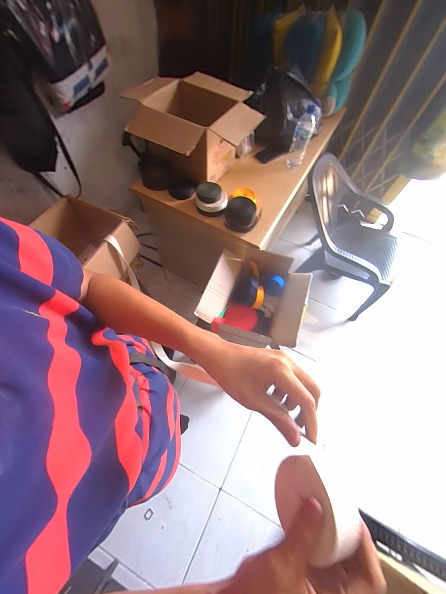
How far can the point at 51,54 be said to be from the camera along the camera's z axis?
33.58 inches

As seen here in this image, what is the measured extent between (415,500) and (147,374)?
59.33 inches

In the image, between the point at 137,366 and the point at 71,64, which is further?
the point at 71,64

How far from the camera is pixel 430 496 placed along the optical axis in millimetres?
1114

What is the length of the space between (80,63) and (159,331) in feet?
4.232

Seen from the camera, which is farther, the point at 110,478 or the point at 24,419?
the point at 110,478

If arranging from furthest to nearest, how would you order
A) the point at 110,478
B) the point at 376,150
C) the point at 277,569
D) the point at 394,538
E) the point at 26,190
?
1. the point at 376,150
2. the point at 26,190
3. the point at 394,538
4. the point at 110,478
5. the point at 277,569

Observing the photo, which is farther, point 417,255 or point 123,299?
point 417,255

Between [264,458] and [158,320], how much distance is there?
3.913ft

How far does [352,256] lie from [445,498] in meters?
1.229

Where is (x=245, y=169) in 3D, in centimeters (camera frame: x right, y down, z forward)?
(9.9, -56.2, 102.1)

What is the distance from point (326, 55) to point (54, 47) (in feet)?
3.581

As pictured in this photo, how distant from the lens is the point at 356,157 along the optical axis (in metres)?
1.599

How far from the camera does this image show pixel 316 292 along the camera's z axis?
166.5cm

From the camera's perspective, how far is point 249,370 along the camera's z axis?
239 millimetres

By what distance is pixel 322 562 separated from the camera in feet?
0.567

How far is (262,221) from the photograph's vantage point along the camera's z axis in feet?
2.801

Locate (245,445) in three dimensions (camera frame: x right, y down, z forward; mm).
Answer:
(115, 774, 1208)

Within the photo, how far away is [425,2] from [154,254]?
183.9 cm

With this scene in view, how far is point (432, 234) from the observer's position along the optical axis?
173.7 cm

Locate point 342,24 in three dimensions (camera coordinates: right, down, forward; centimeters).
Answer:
(50.7, -115.4, 98.2)

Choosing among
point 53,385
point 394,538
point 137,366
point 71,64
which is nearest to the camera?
point 53,385

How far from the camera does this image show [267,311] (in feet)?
3.039
